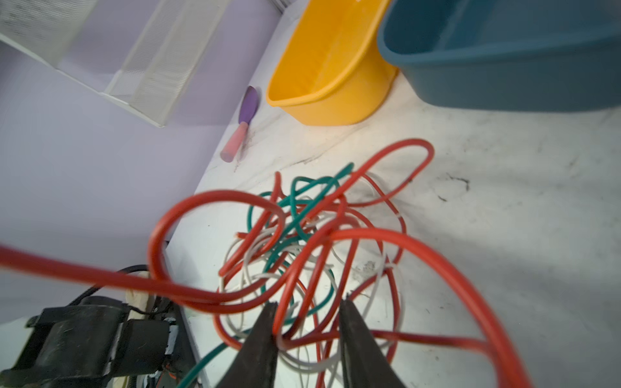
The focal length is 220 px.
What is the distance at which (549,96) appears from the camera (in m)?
0.12

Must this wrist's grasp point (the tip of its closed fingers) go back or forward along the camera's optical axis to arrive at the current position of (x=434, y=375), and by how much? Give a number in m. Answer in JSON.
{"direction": "forward", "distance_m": 0.030}

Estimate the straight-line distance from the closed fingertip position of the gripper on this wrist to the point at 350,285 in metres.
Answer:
0.10

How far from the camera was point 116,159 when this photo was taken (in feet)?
1.61

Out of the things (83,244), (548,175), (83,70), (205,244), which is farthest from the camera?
(83,244)

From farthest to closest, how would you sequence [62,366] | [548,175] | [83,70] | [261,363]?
[83,70], [62,366], [548,175], [261,363]

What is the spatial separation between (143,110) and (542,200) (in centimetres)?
51.9

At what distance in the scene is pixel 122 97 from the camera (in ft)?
1.51

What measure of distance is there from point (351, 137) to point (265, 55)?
1.583 feet

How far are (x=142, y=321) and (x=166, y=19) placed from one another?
0.56 metres

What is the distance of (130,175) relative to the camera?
51.3 centimetres

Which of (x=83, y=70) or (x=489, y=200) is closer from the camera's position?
(x=489, y=200)

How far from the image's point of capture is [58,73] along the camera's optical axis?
41.3cm

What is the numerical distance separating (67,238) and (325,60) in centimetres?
62.7

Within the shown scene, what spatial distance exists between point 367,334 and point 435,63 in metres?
0.14

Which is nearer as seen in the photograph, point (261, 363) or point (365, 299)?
point (261, 363)

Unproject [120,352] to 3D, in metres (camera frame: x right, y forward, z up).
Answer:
(-0.228, 0.266, -0.189)

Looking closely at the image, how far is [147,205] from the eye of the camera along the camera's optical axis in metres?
0.55

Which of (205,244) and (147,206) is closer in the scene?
(205,244)

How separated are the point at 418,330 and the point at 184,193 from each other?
0.61 meters

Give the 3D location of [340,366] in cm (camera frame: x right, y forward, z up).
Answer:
(2.5, 16.6, -12.8)

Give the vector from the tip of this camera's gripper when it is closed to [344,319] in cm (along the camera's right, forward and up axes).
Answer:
(1.5, -1.4, 0.5)

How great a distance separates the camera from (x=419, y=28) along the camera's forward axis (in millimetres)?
191

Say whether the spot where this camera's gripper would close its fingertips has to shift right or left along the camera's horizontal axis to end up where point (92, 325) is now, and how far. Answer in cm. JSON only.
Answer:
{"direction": "left", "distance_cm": 24.4}

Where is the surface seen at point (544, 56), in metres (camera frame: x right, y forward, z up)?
(0.106, 0.097, 0.055)

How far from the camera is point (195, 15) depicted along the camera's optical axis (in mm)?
411

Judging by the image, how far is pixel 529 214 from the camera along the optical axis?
123 millimetres
